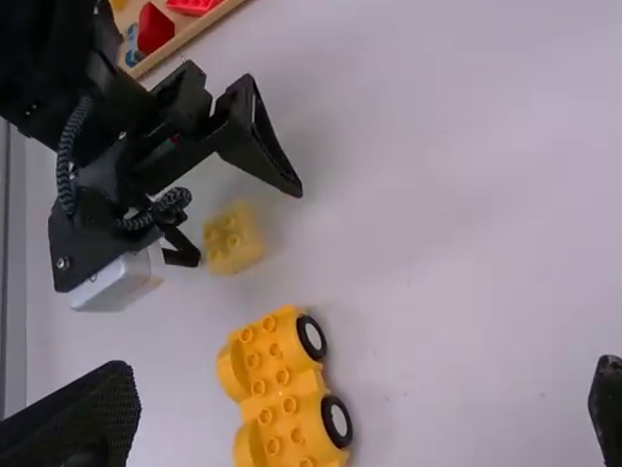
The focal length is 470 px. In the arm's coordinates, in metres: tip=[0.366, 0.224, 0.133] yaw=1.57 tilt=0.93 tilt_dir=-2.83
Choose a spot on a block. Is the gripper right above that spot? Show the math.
Block: pixel (235, 246)
Where the gripper would land: (492, 405)
Offset right in the picture ≈ -0.154 m
Offset up in the picture ≈ 0.102 m
Picture right, in the arm's axes = (cos(yaw), sin(yaw)) = (cos(1.57), sin(1.57)) = (0.001, 1.000)
Picture up, in the arm's axes = (-sin(yaw), cos(yaw)) = (-1.000, 0.001)
Move = offset right · picture right + offset up · picture up = -0.154 · (0.001, 1.000) + 0.102 · (-1.000, 0.001) = (-0.102, -0.154) m
New position = tip + move = (0.366, 0.224) + (-0.102, -0.154) = (0.264, 0.070) m
Distance to move = √((-0.102)² + (-0.154)²) = 0.185 m
Lined up (within 0.02 m)? 0.185 ≥ 0.02, so no
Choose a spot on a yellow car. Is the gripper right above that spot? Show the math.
Yellow car: pixel (294, 438)
Where the gripper would land: (492, 405)
Offset right in the picture ≈ -0.102 m
Offset up in the picture ≈ -0.015 m
Picture right, in the arm's axes = (cos(yaw), sin(yaw)) = (cos(1.57), sin(1.57)) = (0.001, 1.000)
Picture up, in the arm's axes = (-sin(yaw), cos(yaw)) = (-1.000, 0.001)
Move = offset right · picture right + offset up · picture up = -0.102 · (0.001, 1.000) + (-0.015) · (-1.000, 0.001) = (0.015, -0.102) m
New position = tip + move = (0.366, 0.224) + (0.015, -0.102) = (0.381, 0.122) m
Distance to move = √(0.015² + (-0.102)²) = 0.103 m
Lined up (within 0.02 m)? 0.103 ≥ 0.02, so no
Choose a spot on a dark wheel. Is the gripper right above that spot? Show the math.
Dark wheel: pixel (337, 420)
Where the gripper would land: (492, 405)
Offset right in the picture ≈ -0.084 m
Offset up in the picture ≈ -0.006 m
Picture right, in the arm's axes = (cos(yaw), sin(yaw)) = (cos(1.57), sin(1.57)) = (0.001, 1.000)
Picture up, in the arm's axes = (-sin(yaw), cos(yaw)) = (-1.000, 0.001)
Move = offset right · picture right + offset up · picture up = -0.084 · (0.001, 1.000) + (-0.006) · (-1.000, 0.001) = (0.006, -0.084) m
New position = tip + move = (0.366, 0.224) + (0.006, -0.084) = (0.372, 0.140) m
Distance to move = √(0.006² + (-0.084)²) = 0.084 m
Lined up (within 0.02 m)? 0.084 ≥ 0.02, so no
